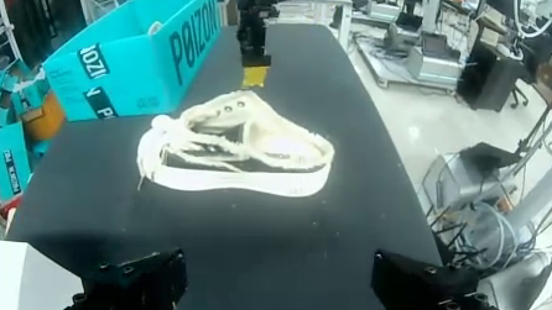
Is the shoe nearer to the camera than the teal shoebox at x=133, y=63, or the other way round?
the shoe
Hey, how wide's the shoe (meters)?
0.118 m
